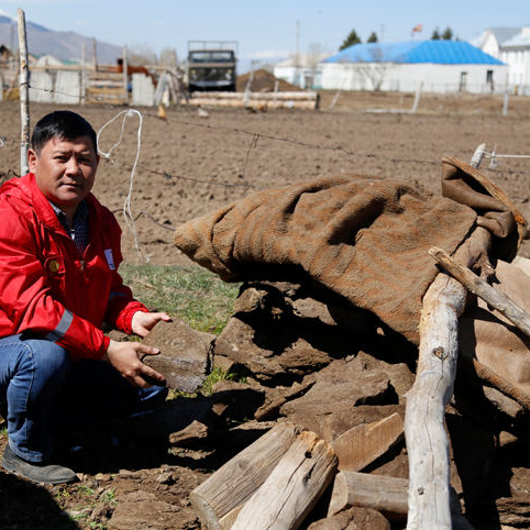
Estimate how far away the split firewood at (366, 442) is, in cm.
245.5
